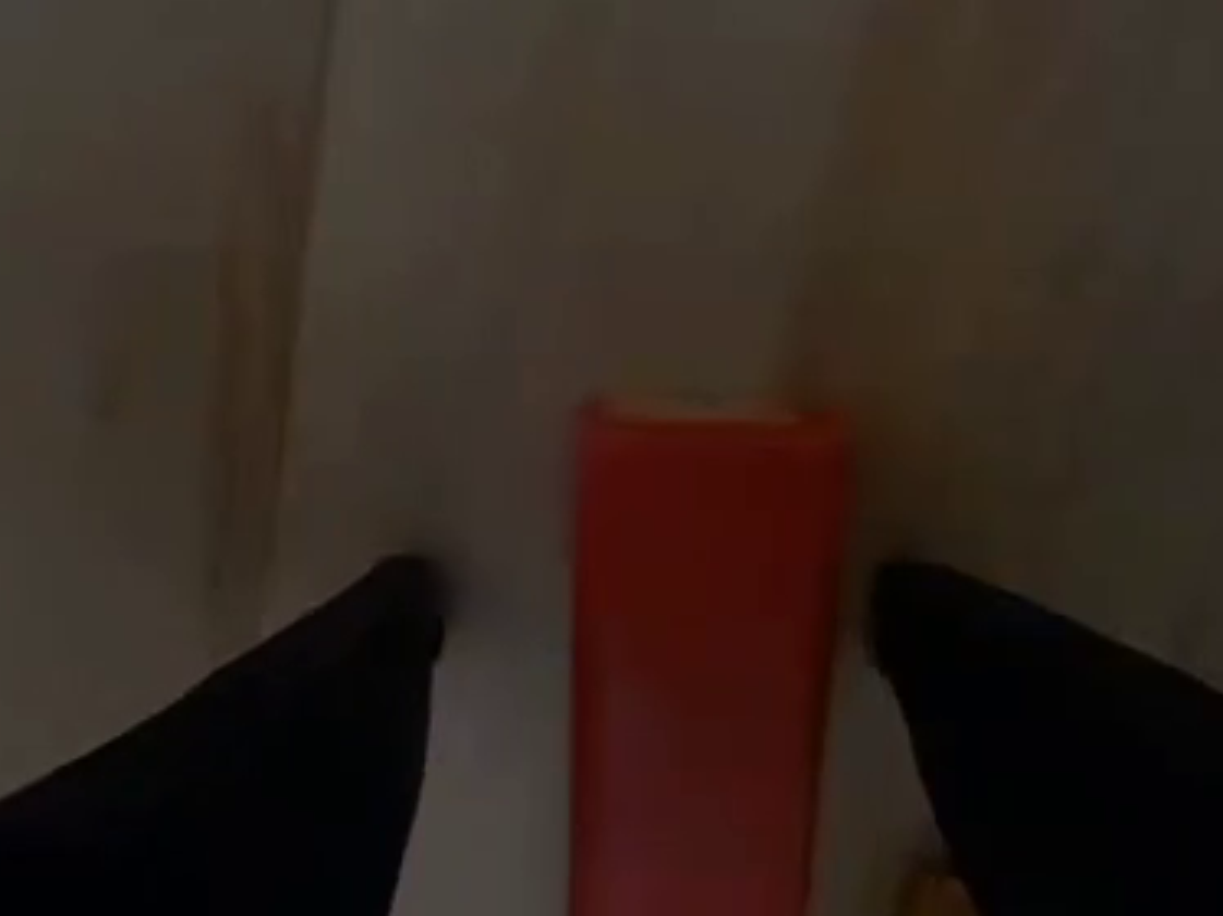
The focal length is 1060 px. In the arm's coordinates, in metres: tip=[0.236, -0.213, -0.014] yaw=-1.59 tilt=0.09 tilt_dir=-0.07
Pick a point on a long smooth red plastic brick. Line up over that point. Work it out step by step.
Long smooth red plastic brick: at (711, 688)
Going straight down, the gripper lands at: (680, 613)
Error right in the picture ≈ 0.000 m
Error up in the picture ≈ 0.003 m
Picture right, in the arm's axes = (cos(yaw), sin(yaw)) = (cos(-1.59), sin(-1.59)) = (-0.019, -1.000)
Picture up, in the arm's axes = (-sin(yaw), cos(yaw)) = (1.000, -0.019)
Move = error right · picture right + error up · picture up = 0.000 · (-0.019, -1.000) + 0.003 · (1.000, -0.019) = (0.003, 0.000) m
New position = tip + move = (0.236, -0.213) + (0.003, 0.000) = (0.239, -0.213) m
Length of the move = √(0.003² + 0.000²) = 0.003 m
Lined up before the move (within 0.02 m)? 0.003 < 0.02, so yes
